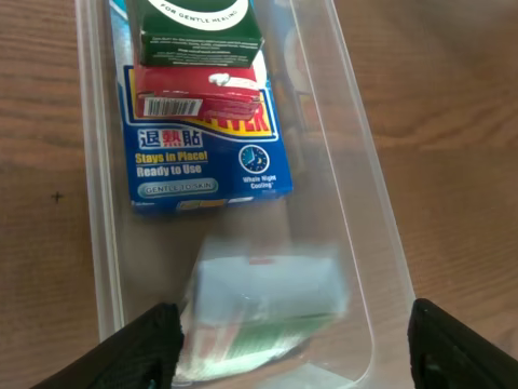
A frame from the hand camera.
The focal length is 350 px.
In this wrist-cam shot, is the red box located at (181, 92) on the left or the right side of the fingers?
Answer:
left
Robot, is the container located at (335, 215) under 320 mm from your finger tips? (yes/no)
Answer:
Yes.
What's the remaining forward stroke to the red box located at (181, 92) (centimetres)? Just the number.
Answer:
12.2
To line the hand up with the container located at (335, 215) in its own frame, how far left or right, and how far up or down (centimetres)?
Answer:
4.0 to the right and 6.6 down
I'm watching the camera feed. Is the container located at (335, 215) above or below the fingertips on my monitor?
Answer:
Above.
